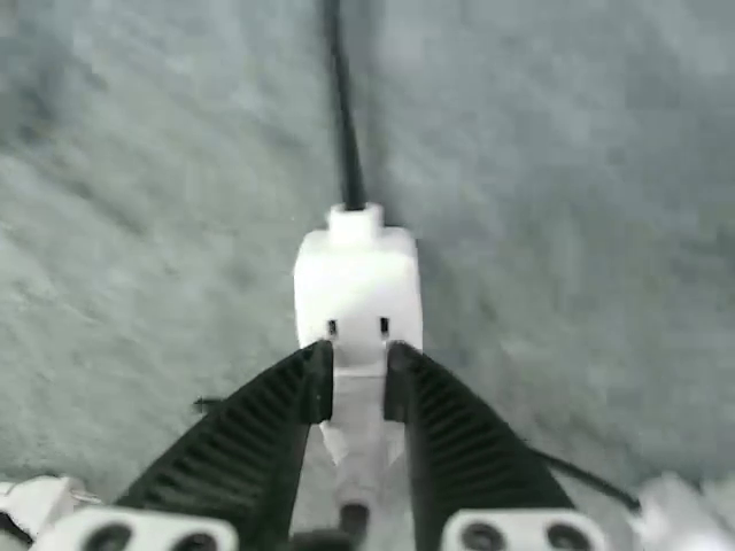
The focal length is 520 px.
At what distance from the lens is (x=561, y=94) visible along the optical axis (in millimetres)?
112

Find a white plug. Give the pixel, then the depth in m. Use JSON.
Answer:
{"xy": [358, 413], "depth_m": 0.136}

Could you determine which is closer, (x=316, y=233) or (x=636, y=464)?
(x=316, y=233)

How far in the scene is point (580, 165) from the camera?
0.119 metres

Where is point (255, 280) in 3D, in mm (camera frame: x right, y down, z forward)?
(-35, 1, 146)

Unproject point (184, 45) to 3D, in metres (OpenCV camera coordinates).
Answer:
(-0.044, -0.052, 0.117)

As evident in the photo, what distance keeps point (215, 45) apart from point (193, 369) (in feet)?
0.320

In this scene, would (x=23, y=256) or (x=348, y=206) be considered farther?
(x=23, y=256)

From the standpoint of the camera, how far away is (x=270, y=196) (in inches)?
5.21

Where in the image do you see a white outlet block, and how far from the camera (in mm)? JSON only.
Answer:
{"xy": [356, 276], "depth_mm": 120}

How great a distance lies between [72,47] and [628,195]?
0.438 ft

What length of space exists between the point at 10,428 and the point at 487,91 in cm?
20.4

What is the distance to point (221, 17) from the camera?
113mm

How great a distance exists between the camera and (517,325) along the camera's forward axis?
14.2 centimetres

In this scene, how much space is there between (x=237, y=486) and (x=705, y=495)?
14.7cm

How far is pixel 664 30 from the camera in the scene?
10.3 cm

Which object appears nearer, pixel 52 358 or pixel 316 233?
pixel 316 233

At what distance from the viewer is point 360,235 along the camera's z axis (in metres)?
0.121

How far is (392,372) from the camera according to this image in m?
0.122
